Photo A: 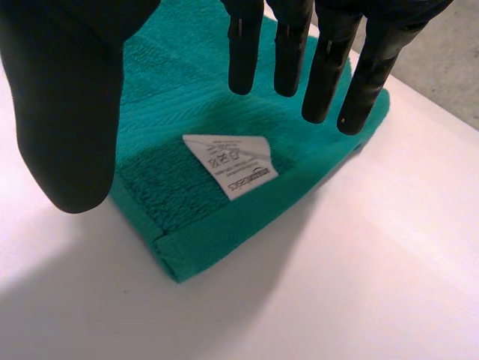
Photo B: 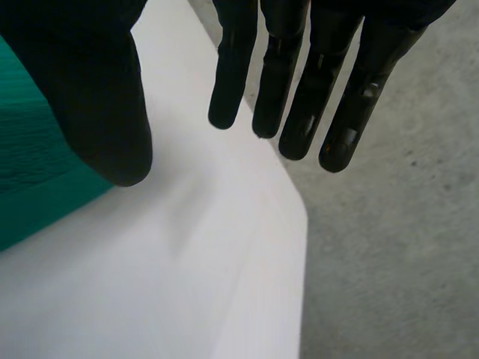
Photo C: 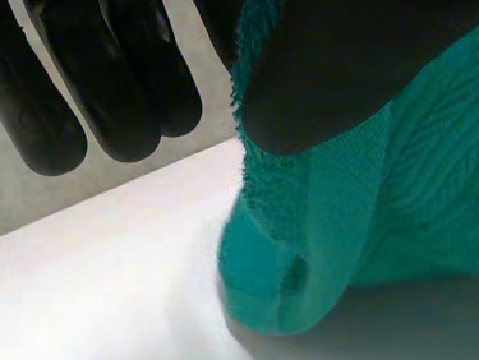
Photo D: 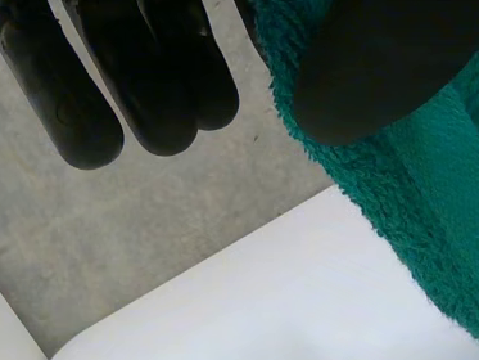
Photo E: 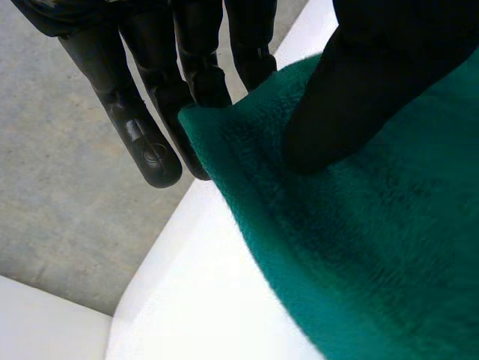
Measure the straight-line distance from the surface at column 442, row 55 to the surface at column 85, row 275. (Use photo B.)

Looks like 0.542 m.

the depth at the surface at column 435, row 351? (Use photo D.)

Roughly 0.309 m.

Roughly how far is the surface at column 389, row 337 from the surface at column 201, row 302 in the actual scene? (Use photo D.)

The distance is about 0.232 m.

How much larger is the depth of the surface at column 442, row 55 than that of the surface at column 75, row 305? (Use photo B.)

by 0.310 m

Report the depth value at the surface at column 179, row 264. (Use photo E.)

0.368 m from the camera.

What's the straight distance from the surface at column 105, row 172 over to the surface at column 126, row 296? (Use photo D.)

Straight line: 0.157 m.

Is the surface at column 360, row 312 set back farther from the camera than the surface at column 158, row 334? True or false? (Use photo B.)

True.

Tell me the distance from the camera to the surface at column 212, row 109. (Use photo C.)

It's roughly 0.692 m from the lens.

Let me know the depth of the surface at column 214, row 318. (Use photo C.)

Roughly 0.358 m.

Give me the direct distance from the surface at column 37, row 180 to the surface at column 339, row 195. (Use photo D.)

I get 0.355 m.

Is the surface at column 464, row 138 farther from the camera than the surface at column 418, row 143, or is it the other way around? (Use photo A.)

The surface at column 464, row 138, by depth.

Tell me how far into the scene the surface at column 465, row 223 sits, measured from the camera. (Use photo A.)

Somewhere near 0.239 m.

